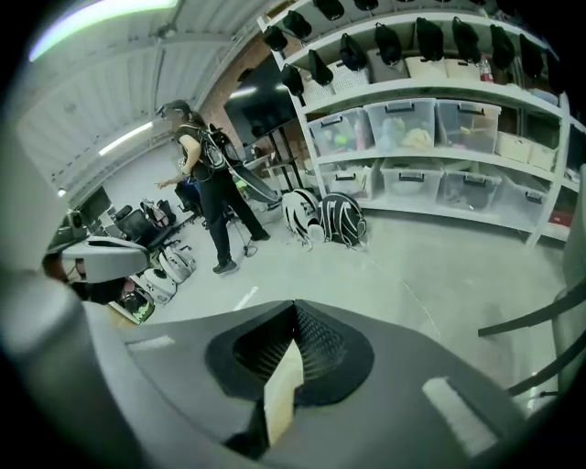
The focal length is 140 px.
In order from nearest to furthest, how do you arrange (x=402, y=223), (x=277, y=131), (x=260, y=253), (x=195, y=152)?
(x=195, y=152), (x=402, y=223), (x=260, y=253), (x=277, y=131)

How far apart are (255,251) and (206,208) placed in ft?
2.127

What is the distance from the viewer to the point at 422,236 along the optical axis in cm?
82.1

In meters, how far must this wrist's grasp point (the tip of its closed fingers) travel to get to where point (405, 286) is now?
0.877

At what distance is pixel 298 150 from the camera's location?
1.864 meters

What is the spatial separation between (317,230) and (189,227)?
4088 mm

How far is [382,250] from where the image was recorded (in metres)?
0.893

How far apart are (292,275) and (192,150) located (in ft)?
3.975

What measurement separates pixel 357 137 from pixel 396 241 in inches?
31.96

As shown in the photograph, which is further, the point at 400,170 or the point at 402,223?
the point at 402,223

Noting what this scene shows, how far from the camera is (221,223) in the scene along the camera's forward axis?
3.760 feet

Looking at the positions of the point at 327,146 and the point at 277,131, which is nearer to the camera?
the point at 327,146

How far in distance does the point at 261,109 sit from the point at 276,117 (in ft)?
0.824

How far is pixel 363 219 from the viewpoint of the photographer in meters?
0.935

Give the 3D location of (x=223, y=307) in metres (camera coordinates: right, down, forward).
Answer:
(-0.577, 0.610, 0.971)

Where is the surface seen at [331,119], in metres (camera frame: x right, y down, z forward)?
(0.265, -0.803, 0.798)

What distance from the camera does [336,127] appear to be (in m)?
0.845

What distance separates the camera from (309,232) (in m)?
1.189

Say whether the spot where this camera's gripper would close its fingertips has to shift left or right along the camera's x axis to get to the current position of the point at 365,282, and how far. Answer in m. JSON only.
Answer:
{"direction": "right", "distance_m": 0.446}

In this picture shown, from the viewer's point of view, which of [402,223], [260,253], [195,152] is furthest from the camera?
[260,253]

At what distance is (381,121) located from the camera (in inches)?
24.54

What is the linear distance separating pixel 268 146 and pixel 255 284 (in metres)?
2.135

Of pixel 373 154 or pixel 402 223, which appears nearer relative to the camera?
pixel 373 154

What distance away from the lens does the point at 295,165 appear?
1757 millimetres

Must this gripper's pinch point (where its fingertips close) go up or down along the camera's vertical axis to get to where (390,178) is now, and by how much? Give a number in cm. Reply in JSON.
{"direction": "up", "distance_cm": 44.4}

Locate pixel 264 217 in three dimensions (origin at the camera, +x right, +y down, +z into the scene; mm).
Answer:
(-463, -228, 2055)

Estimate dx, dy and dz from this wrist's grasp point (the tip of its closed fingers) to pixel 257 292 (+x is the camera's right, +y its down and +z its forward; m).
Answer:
(-0.277, 0.412, 0.888)
